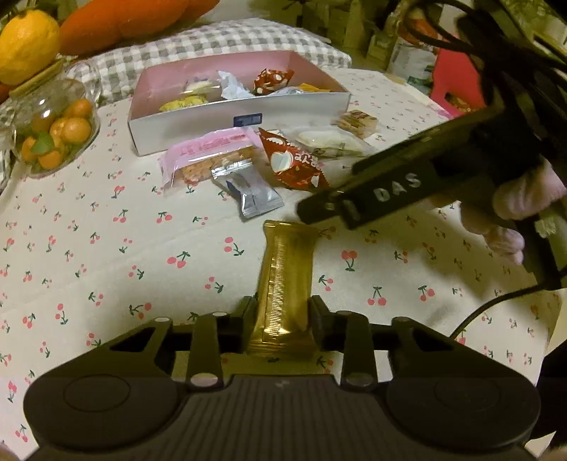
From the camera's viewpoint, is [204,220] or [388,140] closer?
[204,220]

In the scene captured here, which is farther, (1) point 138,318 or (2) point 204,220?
(2) point 204,220

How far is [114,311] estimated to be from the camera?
0.505 feet

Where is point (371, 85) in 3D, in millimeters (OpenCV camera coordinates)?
(176, -301, 425)

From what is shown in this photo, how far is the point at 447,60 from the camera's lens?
0.445 m

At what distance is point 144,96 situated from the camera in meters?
0.292

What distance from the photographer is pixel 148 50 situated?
1.028 feet

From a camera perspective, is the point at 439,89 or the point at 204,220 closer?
the point at 204,220

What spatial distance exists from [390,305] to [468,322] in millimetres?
77

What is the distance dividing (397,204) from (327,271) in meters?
0.086

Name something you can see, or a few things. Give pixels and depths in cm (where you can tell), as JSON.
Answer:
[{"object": "pink-topped packet", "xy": [208, 155], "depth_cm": 21.6}, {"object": "small brown square snack", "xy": [356, 122], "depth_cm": 28.2}, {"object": "bed", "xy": [106, 248], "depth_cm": 18.2}, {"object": "gold wafer bar", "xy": [285, 280], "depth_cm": 16.7}, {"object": "clear white-filled packet", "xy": [331, 142]}, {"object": "checked pillow", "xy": [219, 38], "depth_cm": 35.9}]

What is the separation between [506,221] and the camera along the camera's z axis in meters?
0.109

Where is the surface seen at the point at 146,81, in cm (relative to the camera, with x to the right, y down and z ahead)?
(-20.6, -24.4, 31.1)

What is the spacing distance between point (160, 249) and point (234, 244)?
5.8 centimetres

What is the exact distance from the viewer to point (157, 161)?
24.4cm

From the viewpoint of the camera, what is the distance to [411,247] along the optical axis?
202mm

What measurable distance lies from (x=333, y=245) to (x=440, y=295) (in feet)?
0.320

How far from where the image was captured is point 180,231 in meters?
0.198
